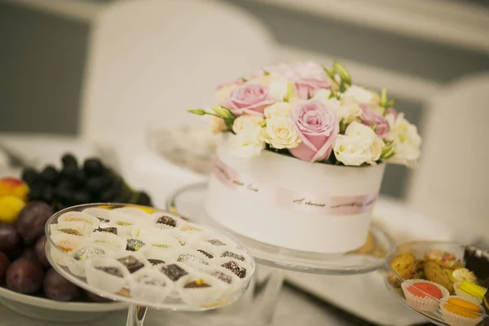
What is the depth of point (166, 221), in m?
0.781
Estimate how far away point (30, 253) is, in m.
0.834
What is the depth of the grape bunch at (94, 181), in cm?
97.4
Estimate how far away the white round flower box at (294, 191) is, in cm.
84.2
